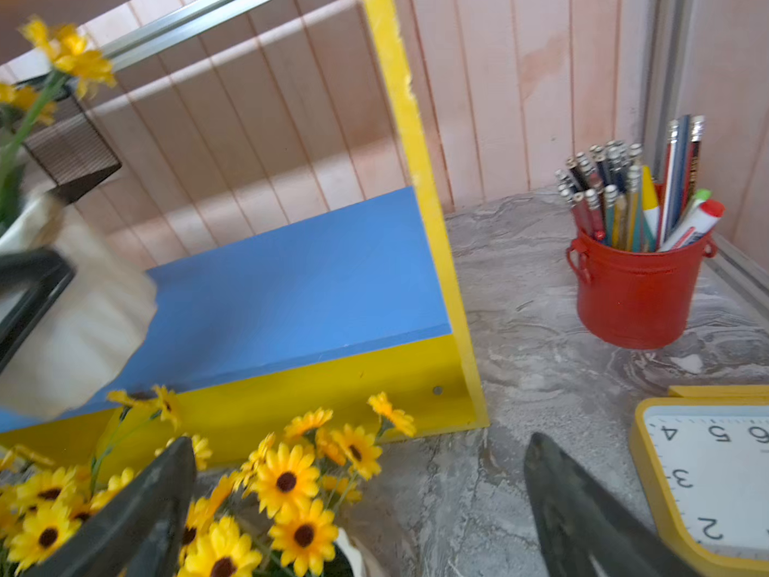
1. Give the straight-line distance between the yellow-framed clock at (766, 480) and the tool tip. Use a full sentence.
The distance separating the yellow-framed clock at (766, 480) from the fingertips is 31.2 centimeters.
